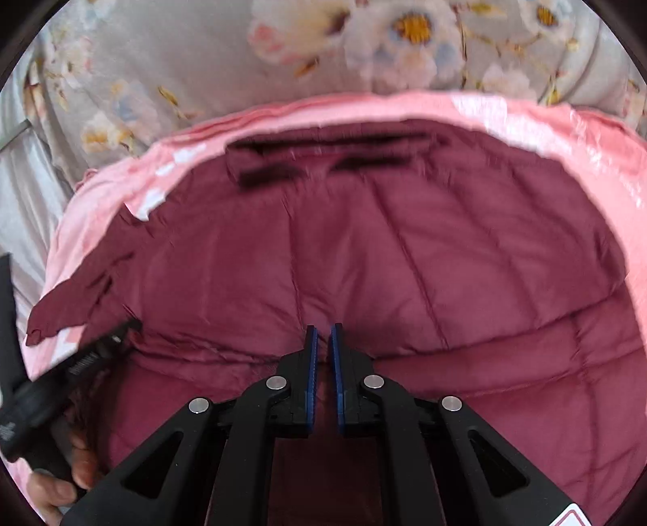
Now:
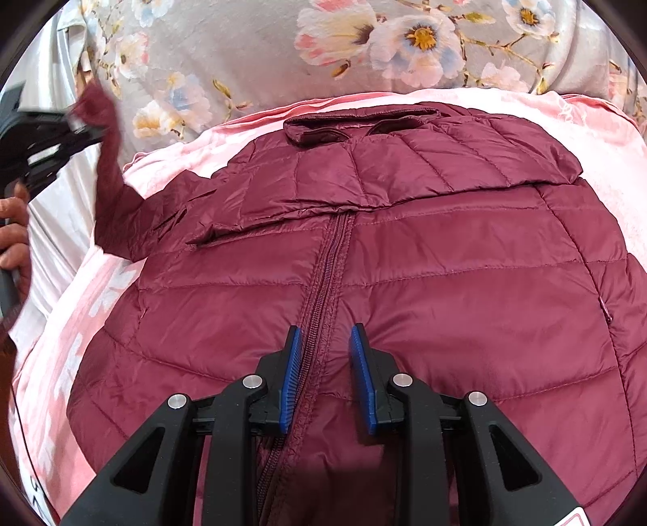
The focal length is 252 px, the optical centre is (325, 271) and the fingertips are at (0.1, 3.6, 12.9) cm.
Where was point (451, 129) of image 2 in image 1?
[454, 181]
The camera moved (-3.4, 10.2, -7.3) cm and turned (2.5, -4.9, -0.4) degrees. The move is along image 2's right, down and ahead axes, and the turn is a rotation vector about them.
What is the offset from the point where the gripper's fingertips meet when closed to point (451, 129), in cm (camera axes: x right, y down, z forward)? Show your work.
Same point in image 1: (454, 181)
Lens distortion: too large to triangulate
Estimated depth: about 22.7 cm
Right of the camera: about 14.4 cm
Down from the camera: about -16.2 cm
From the fingertips = (right, down, depth) - fingertips = (14.4, -16.2, 22.7) - (0.1, 3.6, 12.9) = (14.3, -19.8, 9.8) cm
Is that point where the fingertips would close? no
